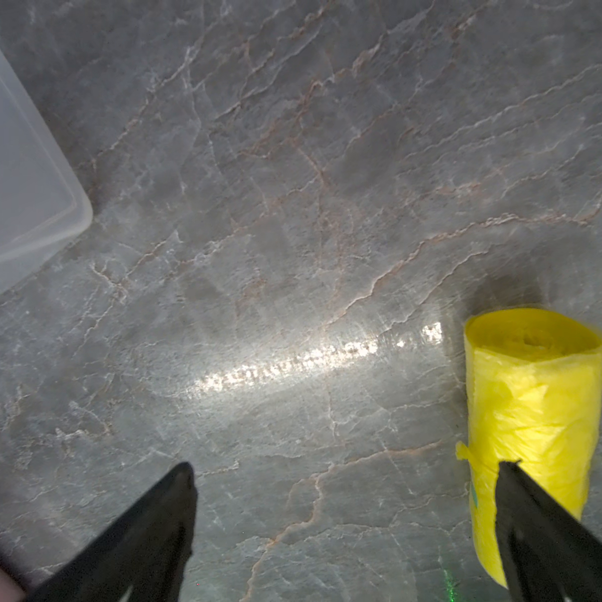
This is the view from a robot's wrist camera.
<question>is the gripper right of the yellow roll</question>
<answer>no</answer>
<question>Is the yellow roll still farther away than 4 inches along the line the tool tip is pointing?</question>
<answer>no</answer>
<question>Up or down from the gripper's aim in the wrist cam: how far to the yellow roll in inches?</question>
<answer>up: 0.6 inches</answer>
